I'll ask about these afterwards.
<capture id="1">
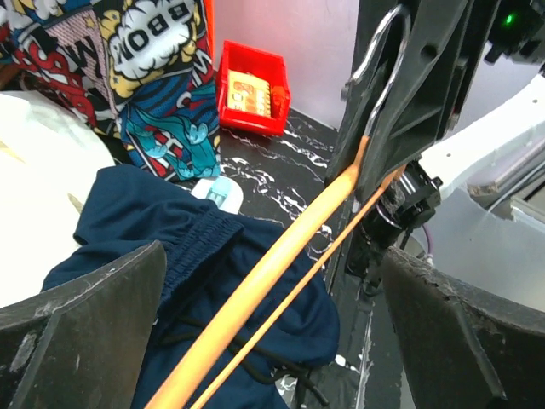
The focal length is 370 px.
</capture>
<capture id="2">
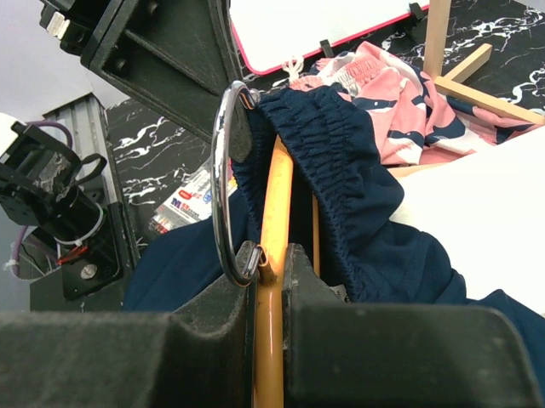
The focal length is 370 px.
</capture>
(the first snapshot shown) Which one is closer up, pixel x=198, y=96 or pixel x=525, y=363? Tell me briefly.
Of pixel x=198, y=96 and pixel x=525, y=363, the shallower in depth is pixel x=525, y=363.
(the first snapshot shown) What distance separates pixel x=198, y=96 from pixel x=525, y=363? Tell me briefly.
The real-world distance between pixel x=198, y=96 and pixel x=525, y=363 is approximately 48.1 cm.
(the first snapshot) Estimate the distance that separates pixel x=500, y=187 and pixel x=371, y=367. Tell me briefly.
Pixel x=371, y=367 lies at a distance from pixel x=500, y=187 of about 52.7 cm.
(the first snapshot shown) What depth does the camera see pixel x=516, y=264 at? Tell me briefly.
Pixel x=516, y=264 is at a depth of 68.7 cm.
